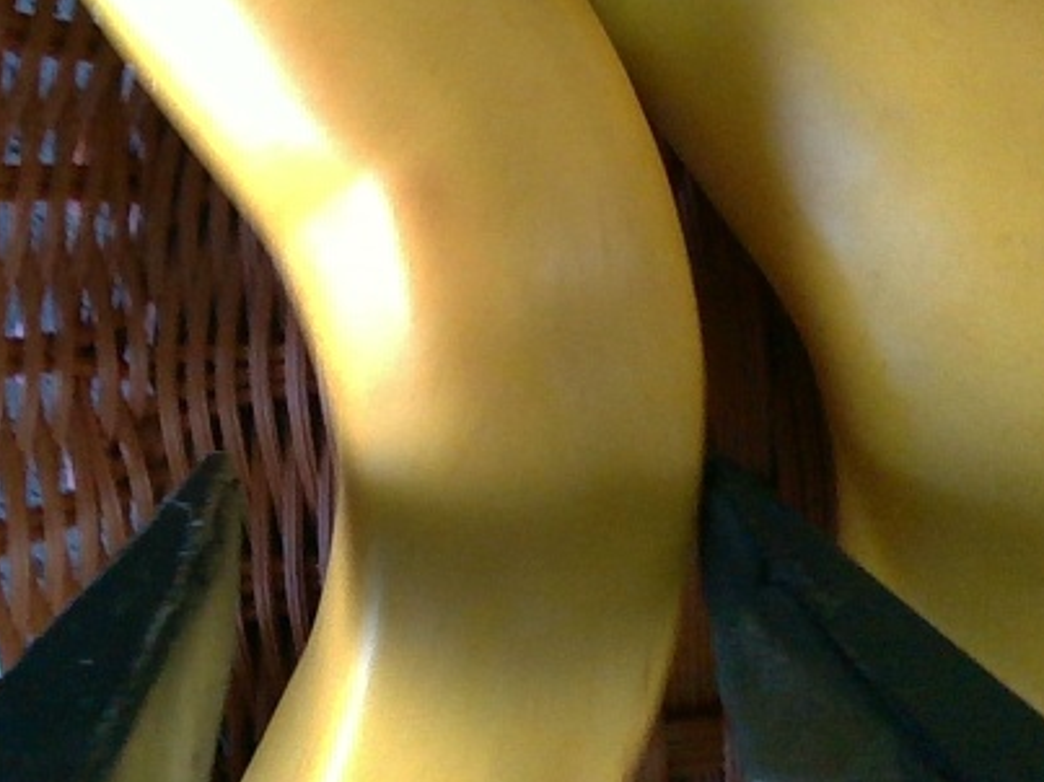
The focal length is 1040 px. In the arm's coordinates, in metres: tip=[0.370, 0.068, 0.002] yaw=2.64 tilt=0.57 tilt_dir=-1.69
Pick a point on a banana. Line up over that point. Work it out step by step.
Banana: at (358, 29)
Spot straight below the gripper: (460, 487)
Error right in the picture ≈ -0.008 m
Error up in the picture ≈ 0.041 m
Picture right, in the arm's axes = (cos(yaw), sin(yaw)) = (cos(2.64), sin(2.64)) = (-0.877, 0.481)
Picture up, in the arm's axes = (-sin(yaw), cos(yaw)) = (-0.481, -0.877)
Move = error right * picture right + error up * picture up = -0.008 * (-0.877, 0.481) + 0.041 * (-0.481, -0.877) = (-0.013, -0.040) m
Goal = tip + move = (0.370, 0.068) + (-0.013, -0.040) = (0.357, 0.028) m
Length of the move = sqrt((-0.013)^2 + (-0.040)^2) = 0.042 m
Lined up before moving (within 0.02 m)? 0.042 >= 0.02, so no
